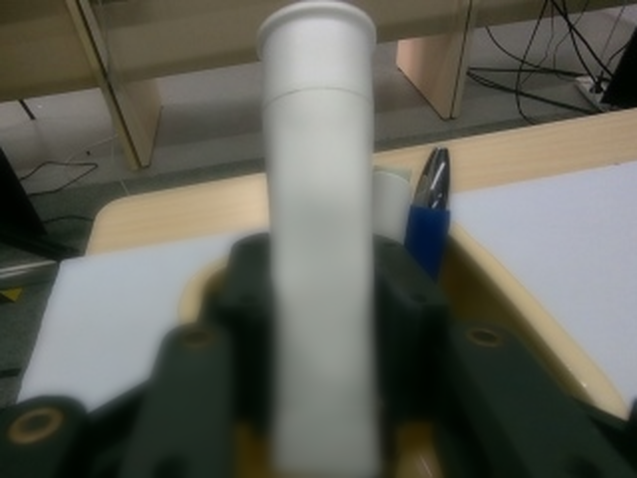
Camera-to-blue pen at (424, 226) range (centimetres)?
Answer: 11.6
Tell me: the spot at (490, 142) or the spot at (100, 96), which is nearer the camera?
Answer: spot at (490, 142)
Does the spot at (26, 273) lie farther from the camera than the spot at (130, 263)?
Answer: yes
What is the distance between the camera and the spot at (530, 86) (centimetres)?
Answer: 177.6
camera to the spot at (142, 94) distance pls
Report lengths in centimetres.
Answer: 169.4
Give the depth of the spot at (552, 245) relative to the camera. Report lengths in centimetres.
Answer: 27.5
